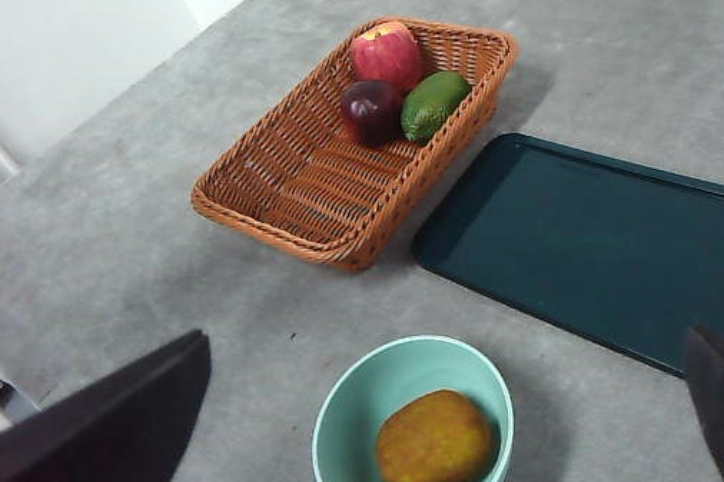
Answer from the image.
[INFO] tool tip to the bowl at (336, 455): 31.0 cm.
[INFO] tool tip to the golden oval fruit: 27.8 cm.
[INFO] tool tip to the dark green tray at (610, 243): 39.1 cm.
